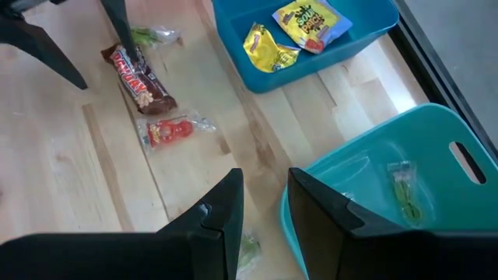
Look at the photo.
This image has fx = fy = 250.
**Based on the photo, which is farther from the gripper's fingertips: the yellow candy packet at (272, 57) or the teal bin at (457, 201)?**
the teal bin

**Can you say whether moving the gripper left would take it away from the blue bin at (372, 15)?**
yep

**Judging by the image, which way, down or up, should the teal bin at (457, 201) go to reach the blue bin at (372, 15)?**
up

